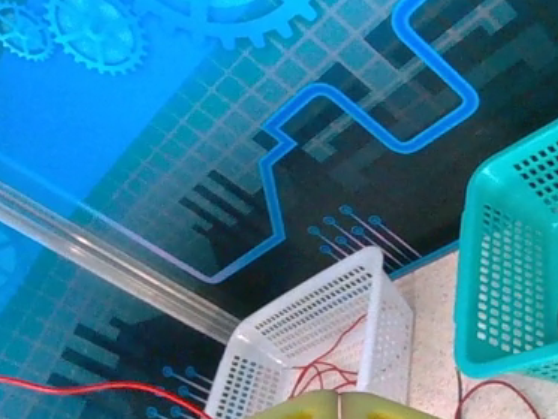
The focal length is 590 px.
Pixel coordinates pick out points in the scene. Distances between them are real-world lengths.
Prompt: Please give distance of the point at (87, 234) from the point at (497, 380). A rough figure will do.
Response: 703 millimeters

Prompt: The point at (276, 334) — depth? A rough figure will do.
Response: 913 millimeters

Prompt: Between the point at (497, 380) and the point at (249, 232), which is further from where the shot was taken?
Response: the point at (249, 232)

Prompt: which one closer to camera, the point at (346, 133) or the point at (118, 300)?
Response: the point at (346, 133)

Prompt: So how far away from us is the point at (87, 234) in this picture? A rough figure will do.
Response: 1011 millimeters

